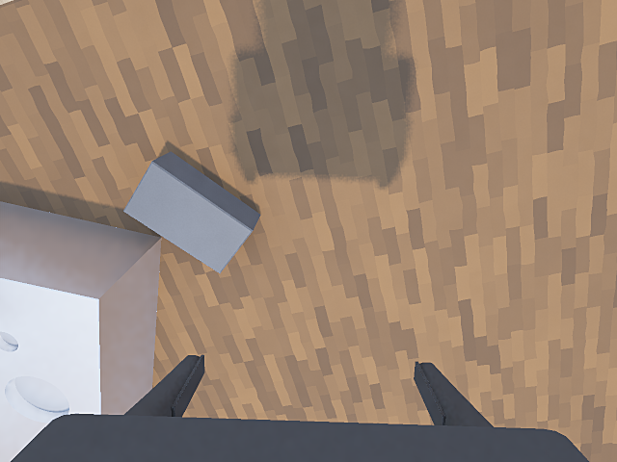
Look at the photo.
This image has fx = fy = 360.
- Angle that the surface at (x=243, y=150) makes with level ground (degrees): 0
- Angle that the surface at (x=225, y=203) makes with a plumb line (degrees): 0
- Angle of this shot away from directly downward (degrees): 24
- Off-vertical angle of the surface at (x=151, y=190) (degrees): 90
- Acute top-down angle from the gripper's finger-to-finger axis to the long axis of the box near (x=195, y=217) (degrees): 36
